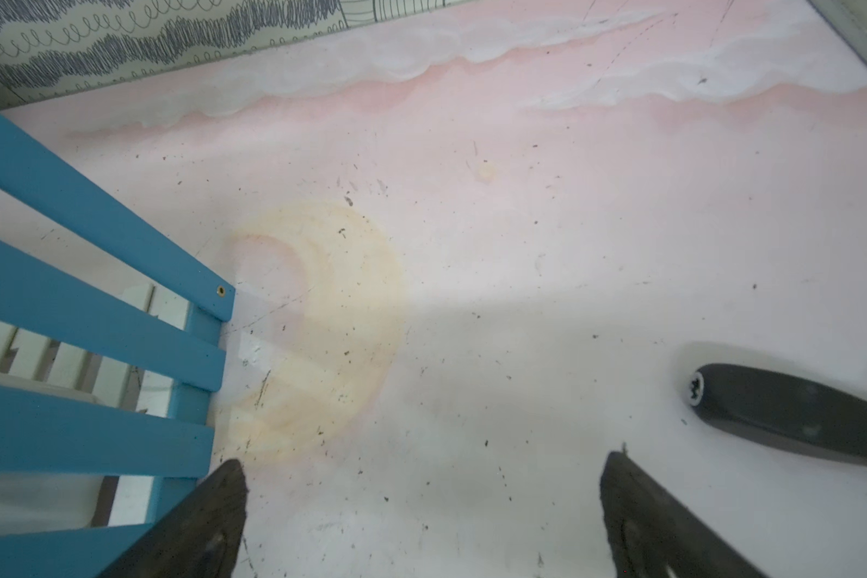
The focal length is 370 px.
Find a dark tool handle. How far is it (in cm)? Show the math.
Position in the image: (791, 413)
Endpoints: (812, 455), (829, 387)
Span in the image = √((829 − 812)² + (455 − 387)²) = 70 px
Physical span ≈ 2.3 cm
Depth = focal length × physical span ÷ span in the image = 370 × 2.3 ÷ 70 = 12.2 cm
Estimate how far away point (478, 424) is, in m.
0.163
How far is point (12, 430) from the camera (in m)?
0.107
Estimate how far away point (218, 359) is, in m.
0.196
